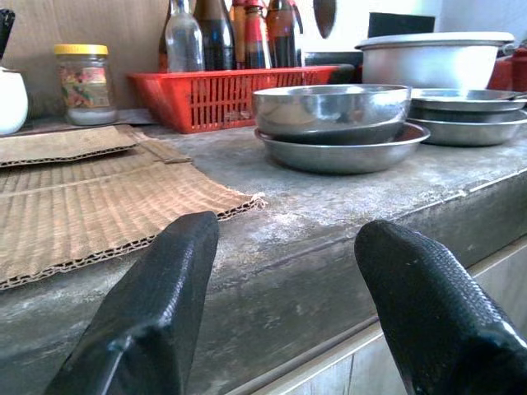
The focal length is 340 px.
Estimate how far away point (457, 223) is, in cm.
25.6
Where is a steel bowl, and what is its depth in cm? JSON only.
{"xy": [329, 112], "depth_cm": 26.3}
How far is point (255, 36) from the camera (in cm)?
53.0
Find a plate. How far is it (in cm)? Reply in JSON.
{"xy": [341, 151], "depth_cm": 26.1}
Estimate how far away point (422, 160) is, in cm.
32.9
